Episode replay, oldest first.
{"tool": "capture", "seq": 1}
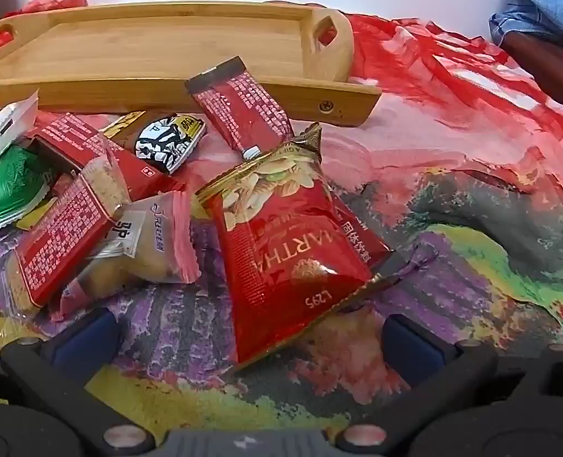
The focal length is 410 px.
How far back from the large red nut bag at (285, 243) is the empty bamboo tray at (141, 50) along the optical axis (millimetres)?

Looks like 188 millimetres.

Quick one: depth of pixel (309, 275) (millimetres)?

123 millimetres, roughly.

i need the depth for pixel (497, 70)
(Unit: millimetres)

Its depth is about 454 millimetres.

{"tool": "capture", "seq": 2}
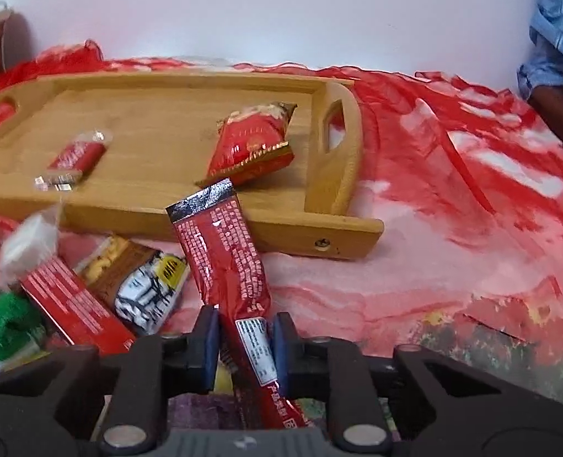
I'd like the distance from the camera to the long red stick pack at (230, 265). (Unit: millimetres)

About 168 millimetres.

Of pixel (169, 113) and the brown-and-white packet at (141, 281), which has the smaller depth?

The brown-and-white packet at (141, 281) is nearer.

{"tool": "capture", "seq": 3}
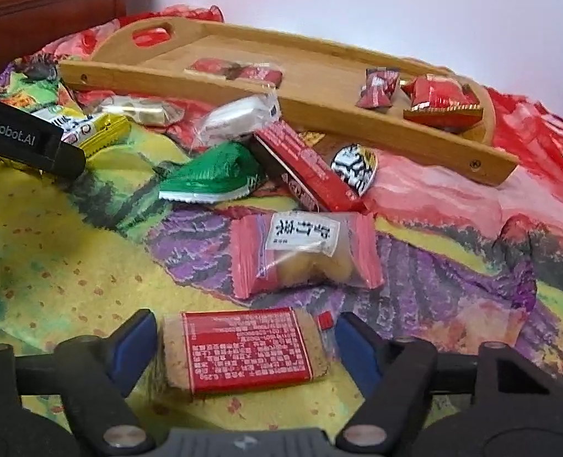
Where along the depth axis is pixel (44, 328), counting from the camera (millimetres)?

The camera is 149 millimetres from pixel (44, 328).

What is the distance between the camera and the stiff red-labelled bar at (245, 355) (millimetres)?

132 millimetres, roughly.

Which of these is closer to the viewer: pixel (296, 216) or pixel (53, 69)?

Pixel (296, 216) is nearer.

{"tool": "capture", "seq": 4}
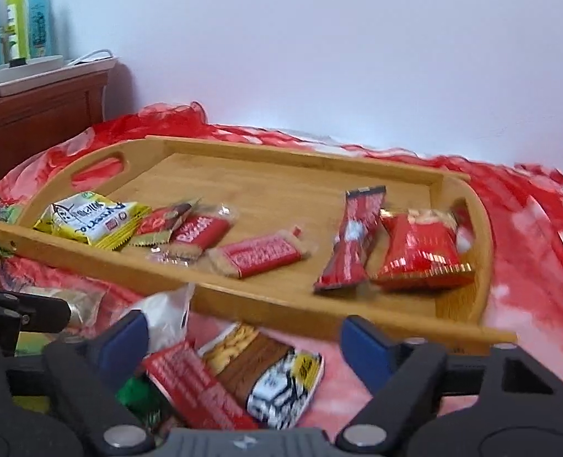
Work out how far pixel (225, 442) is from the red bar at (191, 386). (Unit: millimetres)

~123 millimetres

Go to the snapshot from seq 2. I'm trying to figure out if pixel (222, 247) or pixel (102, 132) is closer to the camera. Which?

Pixel (222, 247), it seems.

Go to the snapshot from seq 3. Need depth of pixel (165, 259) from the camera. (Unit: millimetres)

Roughly 188 millimetres.

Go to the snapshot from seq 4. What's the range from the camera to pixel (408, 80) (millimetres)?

The depth is 613 millimetres.

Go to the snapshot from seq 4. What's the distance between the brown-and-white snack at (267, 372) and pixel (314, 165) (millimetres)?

They're about 288 millimetres apart.

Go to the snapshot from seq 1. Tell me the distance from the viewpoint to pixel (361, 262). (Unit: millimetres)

Somewhere near 126 millimetres.

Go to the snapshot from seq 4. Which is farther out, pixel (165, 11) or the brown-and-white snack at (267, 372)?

It's pixel (165, 11).

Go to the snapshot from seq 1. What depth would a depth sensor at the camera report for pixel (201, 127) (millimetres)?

Maybe 221 millimetres.

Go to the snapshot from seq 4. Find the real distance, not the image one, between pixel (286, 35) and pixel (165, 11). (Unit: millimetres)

That's roughly 240 millimetres.

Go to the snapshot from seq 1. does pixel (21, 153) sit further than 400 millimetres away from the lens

no

